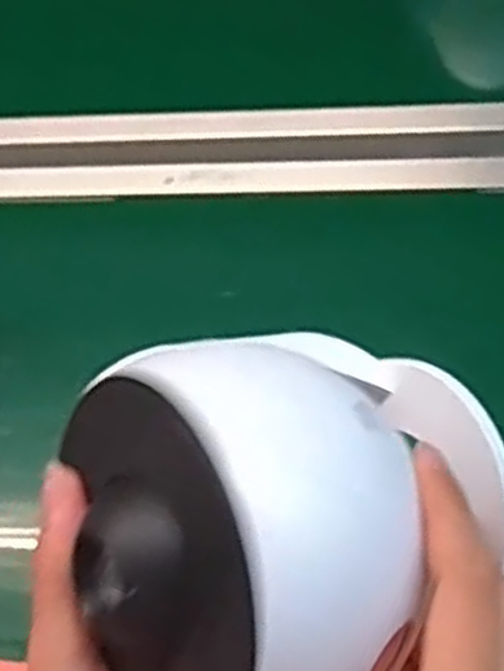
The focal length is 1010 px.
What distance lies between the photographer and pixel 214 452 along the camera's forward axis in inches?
9.53

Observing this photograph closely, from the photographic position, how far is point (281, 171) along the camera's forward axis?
0.735 m

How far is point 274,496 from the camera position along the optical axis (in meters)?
0.239

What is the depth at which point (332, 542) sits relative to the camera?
0.793ft

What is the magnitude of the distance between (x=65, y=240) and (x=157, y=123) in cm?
14.4

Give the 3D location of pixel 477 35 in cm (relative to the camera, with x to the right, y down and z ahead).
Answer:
(23.2, -30.4, 104.8)

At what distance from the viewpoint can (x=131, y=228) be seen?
0.729 metres

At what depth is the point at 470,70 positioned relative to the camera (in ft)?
3.501

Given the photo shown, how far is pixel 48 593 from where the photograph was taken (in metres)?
0.284

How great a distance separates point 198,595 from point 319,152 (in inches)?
21.15

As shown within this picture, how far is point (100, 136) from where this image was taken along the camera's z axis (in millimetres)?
814

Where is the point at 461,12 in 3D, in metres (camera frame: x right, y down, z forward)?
(0.214, -0.325, 1.042)

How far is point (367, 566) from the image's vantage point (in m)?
0.245

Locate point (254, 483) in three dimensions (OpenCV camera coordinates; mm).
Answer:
(1, 35, 239)

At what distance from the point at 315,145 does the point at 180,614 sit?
1.793ft

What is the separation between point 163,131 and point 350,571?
0.614 meters
